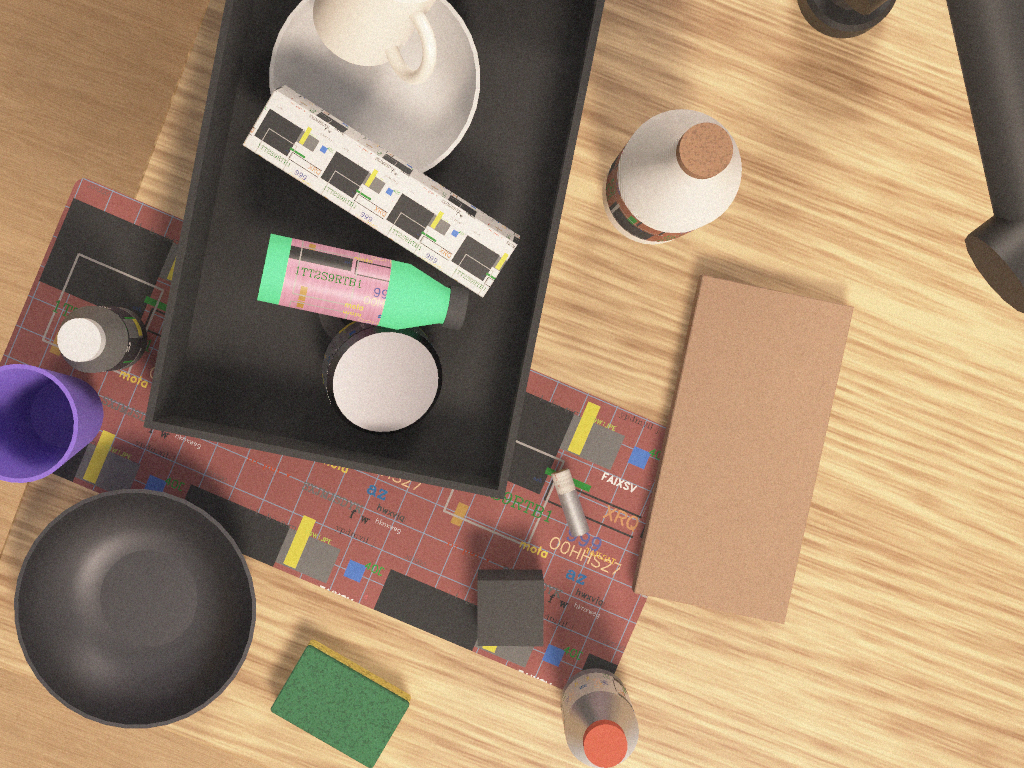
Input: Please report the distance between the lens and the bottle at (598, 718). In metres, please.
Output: Approximately 1.071 m
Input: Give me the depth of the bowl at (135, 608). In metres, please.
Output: Approximately 1.166 m
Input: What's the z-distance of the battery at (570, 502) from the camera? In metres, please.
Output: Approximately 1.155 m
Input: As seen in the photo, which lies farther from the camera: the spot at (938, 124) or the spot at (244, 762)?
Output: The spot at (244, 762)
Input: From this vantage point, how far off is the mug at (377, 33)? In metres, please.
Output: Approximately 1.048 m
